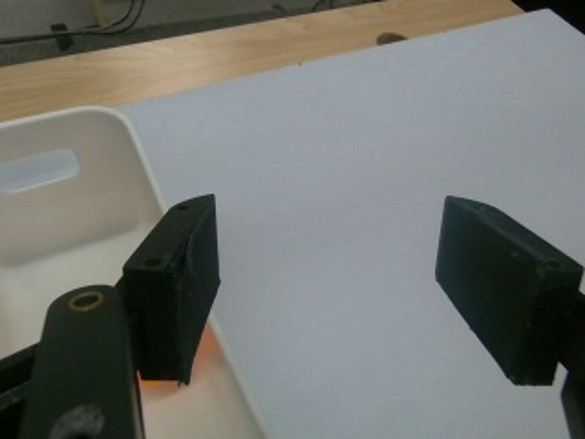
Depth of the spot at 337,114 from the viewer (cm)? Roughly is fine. About 37 cm.
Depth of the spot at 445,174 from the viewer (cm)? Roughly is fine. About 35 cm.
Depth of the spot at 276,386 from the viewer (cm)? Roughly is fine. About 24 cm.
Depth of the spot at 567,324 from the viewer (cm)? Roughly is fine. About 7 cm.
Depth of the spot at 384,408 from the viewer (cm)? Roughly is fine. About 24 cm.
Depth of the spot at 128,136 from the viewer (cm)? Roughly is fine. About 19 cm.
